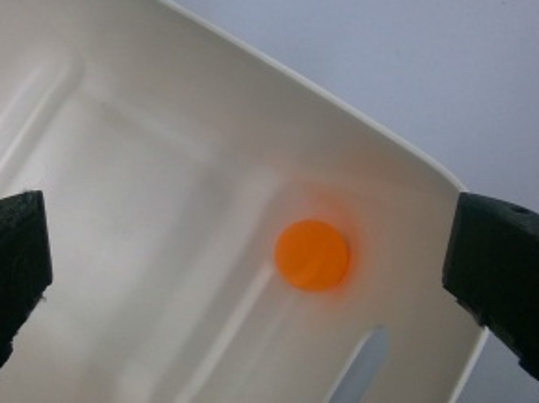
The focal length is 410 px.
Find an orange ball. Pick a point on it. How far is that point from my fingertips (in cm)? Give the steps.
Where the fingertips would meet: pixel (245, 206), depth: about 11.4 cm
Orange ball: pixel (314, 256), depth: about 24.7 cm
Ahead = object depth - fingertip depth = 24.7 - 11.4 = 13.3 cm
Right of the fingertips: about 5.4 cm
Down from the fingertips: about 4.0 cm
Total distance = sqrt(ahead^2 + right^2 + down^2) = sqrt(13.3^2 + 5.4^2 + 4.0^2) = 14.9 cm
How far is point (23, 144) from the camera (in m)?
0.27
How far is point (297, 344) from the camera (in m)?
0.25
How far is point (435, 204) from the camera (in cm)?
11.5
